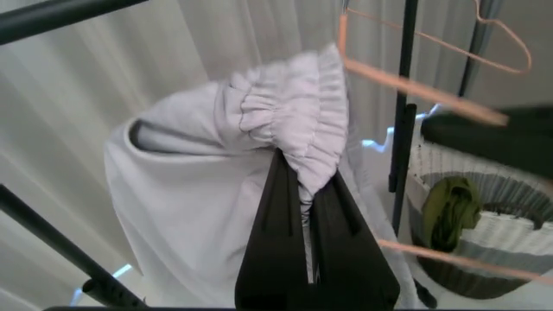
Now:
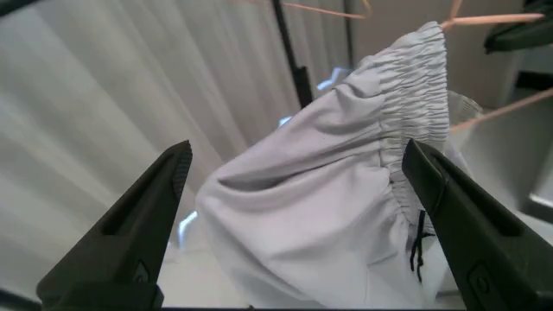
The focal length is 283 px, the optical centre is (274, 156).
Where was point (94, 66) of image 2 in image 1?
[203, 46]
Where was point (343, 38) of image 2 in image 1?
[458, 75]
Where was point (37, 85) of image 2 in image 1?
[152, 51]
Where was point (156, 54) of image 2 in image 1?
[261, 47]
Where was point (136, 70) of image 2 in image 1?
[239, 58]
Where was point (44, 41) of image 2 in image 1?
[170, 14]
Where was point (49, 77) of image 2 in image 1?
[164, 46]
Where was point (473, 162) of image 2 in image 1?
out of view
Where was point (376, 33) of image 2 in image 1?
[503, 80]
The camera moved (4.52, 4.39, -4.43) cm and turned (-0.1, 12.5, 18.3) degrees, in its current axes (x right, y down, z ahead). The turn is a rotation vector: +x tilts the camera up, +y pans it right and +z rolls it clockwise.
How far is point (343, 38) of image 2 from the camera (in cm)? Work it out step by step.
Match in image 1: (458, 75)
Lens distortion: small
With the camera's turn undone = (458, 75) rotated by (0.1, -12.5, -18.3) degrees = (351, 43)
Shift in x = 351 − 343 = 8 px, too small to triangulate
Depth ≈ 178.1 cm
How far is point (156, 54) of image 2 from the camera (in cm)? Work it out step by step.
Match in image 1: (261, 47)
Lens distortion: small
With the camera's turn undone = (261, 47) rotated by (0.1, -12.5, -18.3) degrees = (162, 61)
Shift in y = 61 − 54 = 7 px, too small to triangulate
Depth ≈ 106.0 cm
